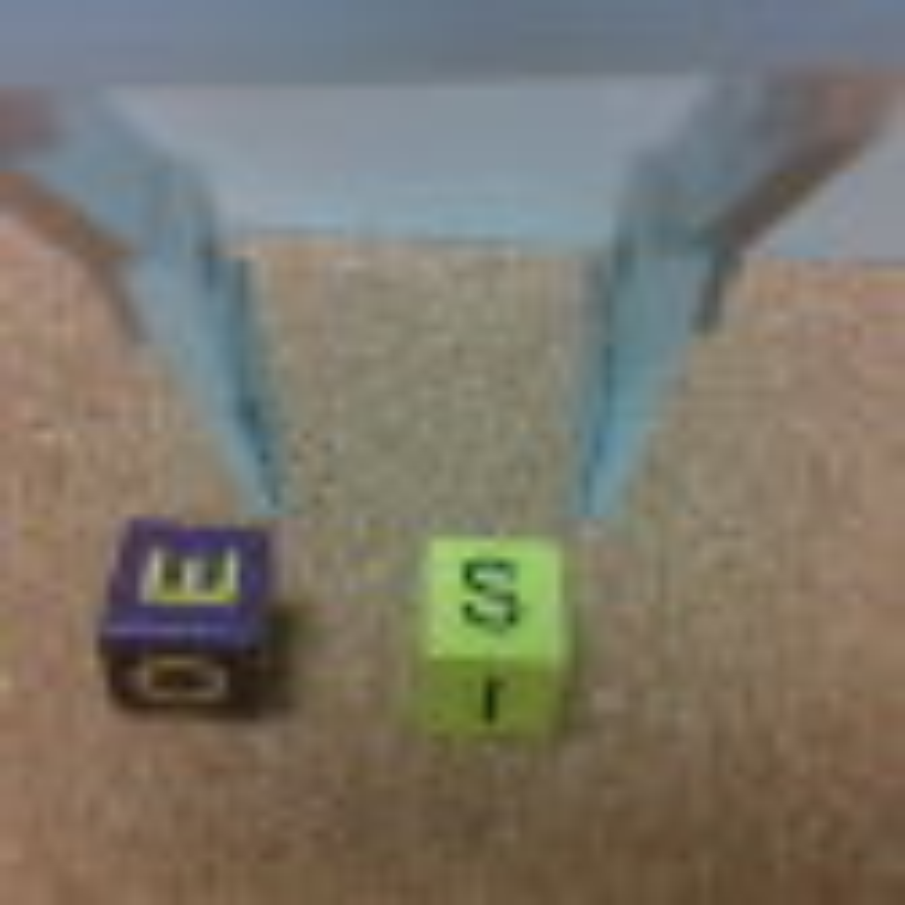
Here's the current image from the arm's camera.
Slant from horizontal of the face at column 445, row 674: 88 degrees
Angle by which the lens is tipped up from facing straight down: 42 degrees
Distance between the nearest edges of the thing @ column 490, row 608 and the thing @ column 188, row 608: 3.6cm
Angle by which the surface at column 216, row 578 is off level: 1 degree
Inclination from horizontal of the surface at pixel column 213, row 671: 88 degrees
